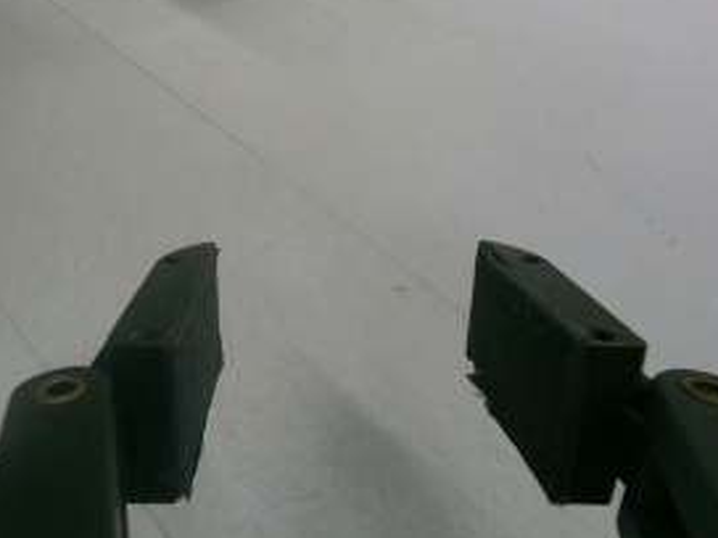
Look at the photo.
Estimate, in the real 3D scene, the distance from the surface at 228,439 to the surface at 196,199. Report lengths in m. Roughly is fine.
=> 0.08 m.
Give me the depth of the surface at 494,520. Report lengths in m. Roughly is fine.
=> 0.13 m.
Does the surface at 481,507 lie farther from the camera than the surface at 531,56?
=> Nope.
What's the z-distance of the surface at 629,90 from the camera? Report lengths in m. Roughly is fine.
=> 0.24 m.
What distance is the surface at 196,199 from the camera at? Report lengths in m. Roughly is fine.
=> 0.18 m.
